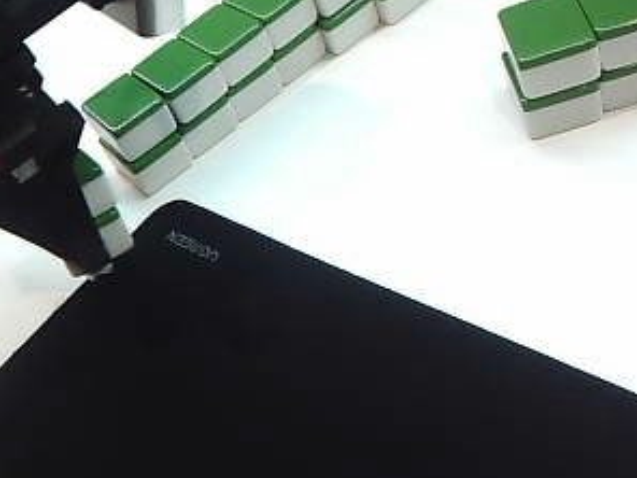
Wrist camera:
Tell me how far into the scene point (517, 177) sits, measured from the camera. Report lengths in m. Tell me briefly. 0.448 metres, roughly.
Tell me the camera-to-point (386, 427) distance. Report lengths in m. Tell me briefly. It's 0.375 metres away.
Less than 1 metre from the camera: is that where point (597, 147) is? yes
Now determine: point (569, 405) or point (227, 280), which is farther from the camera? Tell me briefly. Probably point (227, 280).
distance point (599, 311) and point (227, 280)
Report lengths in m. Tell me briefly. I get 0.162 metres.
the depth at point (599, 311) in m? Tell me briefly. 0.388 metres from the camera.
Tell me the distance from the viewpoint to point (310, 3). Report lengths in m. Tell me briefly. Its depth is about 0.530 metres.
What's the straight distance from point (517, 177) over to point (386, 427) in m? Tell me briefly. ~0.138 metres
